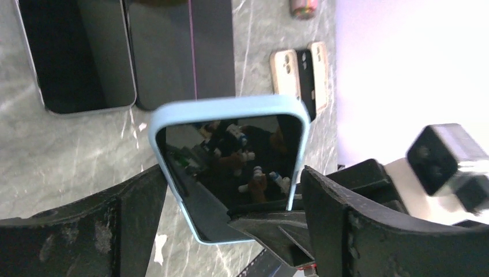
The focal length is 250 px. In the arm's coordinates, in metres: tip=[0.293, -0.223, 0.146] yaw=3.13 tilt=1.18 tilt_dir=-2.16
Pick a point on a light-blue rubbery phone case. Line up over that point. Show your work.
Light-blue rubbery phone case: pixel (179, 112)
Where the gripper would land: (233, 169)
Error right in the picture ≈ -0.048 m
Error up in the picture ≈ 0.028 m
Picture right, in the arm's axes = (cos(yaw), sin(yaw)) = (cos(3.13), sin(3.13)) = (-1.000, 0.012)
Picture up, in the arm's axes = (-sin(yaw), cos(yaw)) = (-0.012, -1.000)
Move = error right × picture right + error up × picture up = -0.048 × (-1.000, 0.012) + 0.028 × (-0.012, -1.000) = (0.048, -0.029) m
New position = tip + move = (0.293, -0.223) + (0.048, -0.029) = (0.341, -0.252) m
Distance to move = √(0.048² + (-0.029)²) = 0.056 m
Already lined up (within 0.02 m)? 0.056 ≥ 0.02, so no
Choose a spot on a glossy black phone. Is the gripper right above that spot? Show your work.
Glossy black phone: pixel (304, 55)
Where the gripper would land: (233, 169)
Error right in the picture ≈ 0.363 m
Error up in the picture ≈ 0.194 m
Picture right, in the arm's axes = (cos(yaw), sin(yaw)) = (cos(3.13), sin(3.13)) = (-1.000, 0.012)
Picture up, in the arm's axes = (-sin(yaw), cos(yaw)) = (-0.012, -1.000)
Move = error right × picture right + error up × picture up = 0.363 × (-1.000, 0.012) + 0.194 × (-0.012, -1.000) = (-0.365, -0.190) m
New position = tip + move = (0.293, -0.223) + (-0.365, -0.190) = (-0.072, -0.413) m
Distance to move = √((-0.365)² + (-0.190)²) = 0.411 m
Lined up (within 0.02 m)? 0.411 ≥ 0.02, so no
